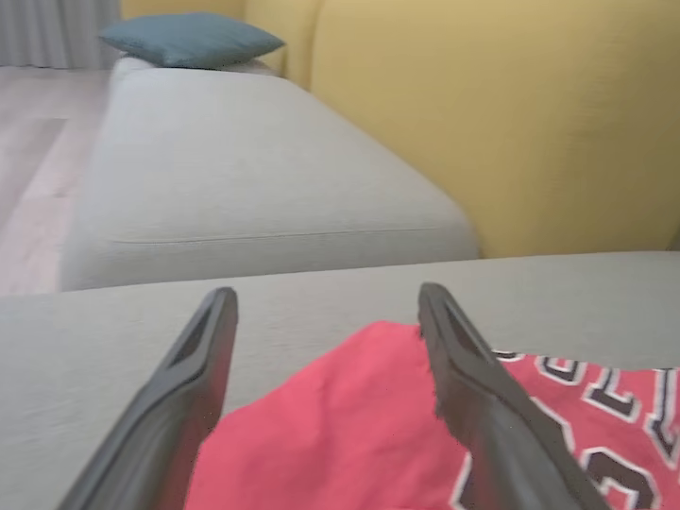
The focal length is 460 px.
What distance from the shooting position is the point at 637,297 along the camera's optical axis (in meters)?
0.44

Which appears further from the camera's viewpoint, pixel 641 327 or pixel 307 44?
pixel 307 44

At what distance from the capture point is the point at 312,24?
4.990 ft

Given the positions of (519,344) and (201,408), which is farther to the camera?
(519,344)

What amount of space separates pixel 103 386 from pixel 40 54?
3634mm

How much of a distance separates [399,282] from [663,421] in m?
0.22

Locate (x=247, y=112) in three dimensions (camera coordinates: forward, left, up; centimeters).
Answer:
(96.9, 19.4, 30.0)

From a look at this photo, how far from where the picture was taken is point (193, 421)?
3.01 inches

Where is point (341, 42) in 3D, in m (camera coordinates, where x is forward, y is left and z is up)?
(1.268, -0.004, 0.585)

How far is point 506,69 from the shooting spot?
0.68m

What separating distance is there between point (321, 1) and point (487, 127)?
3.351 feet

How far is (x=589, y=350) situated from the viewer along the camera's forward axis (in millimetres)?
347

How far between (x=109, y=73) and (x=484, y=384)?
3.60 m

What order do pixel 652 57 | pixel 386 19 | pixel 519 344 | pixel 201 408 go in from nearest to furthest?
pixel 201 408
pixel 519 344
pixel 652 57
pixel 386 19

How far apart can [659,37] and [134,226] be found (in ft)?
2.17

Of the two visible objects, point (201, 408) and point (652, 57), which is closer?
point (201, 408)

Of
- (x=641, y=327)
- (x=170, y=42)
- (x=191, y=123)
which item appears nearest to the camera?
(x=641, y=327)

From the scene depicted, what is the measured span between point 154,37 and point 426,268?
1406 mm

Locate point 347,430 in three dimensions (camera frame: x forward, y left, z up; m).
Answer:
(0.223, -0.003, -0.085)

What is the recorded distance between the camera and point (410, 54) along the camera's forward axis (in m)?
0.93

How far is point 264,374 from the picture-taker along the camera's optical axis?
11.31 inches

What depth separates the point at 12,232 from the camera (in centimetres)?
113.6

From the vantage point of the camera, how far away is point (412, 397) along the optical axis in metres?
0.23
